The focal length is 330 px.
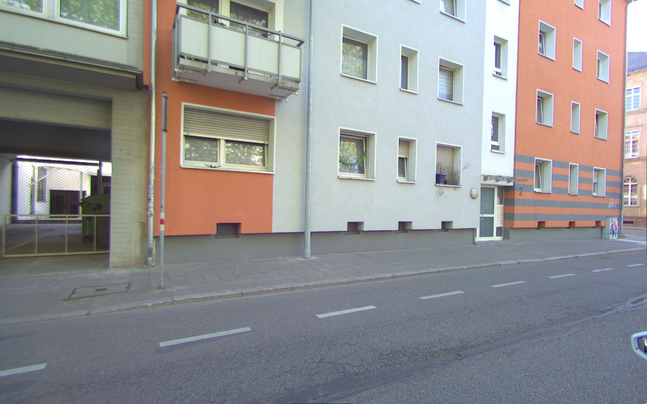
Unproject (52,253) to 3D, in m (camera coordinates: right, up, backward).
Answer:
(-6.40, -1.10, -7.76)

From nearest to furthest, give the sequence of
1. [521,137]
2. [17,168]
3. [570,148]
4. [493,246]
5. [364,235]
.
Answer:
[364,235] → [493,246] → [521,137] → [570,148] → [17,168]

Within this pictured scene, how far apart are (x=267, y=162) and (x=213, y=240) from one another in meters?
2.30

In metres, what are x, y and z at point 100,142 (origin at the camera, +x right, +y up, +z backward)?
(-7.43, 1.97, -10.93)

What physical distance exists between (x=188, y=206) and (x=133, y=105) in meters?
2.28

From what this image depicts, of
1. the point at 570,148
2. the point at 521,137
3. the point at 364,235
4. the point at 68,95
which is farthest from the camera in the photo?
the point at 570,148

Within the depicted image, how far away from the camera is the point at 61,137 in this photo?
10425 mm

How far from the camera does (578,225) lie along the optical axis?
53.0ft

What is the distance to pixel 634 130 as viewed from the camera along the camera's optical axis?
30.3 metres

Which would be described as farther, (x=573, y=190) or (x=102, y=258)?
(x=573, y=190)

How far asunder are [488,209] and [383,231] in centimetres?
557

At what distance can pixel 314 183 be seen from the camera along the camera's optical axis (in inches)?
348

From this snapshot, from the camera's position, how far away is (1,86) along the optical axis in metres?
6.35

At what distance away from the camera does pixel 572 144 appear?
15.4 m

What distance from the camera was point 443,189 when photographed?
11.3 metres

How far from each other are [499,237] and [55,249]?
14.7 metres

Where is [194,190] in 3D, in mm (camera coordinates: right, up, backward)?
(-2924, 299, -7373)

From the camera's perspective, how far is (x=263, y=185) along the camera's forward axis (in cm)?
810

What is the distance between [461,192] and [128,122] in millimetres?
10193

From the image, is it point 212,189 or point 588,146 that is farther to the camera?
point 588,146

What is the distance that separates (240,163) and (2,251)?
19.2 feet

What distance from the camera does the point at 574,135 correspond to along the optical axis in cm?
1551
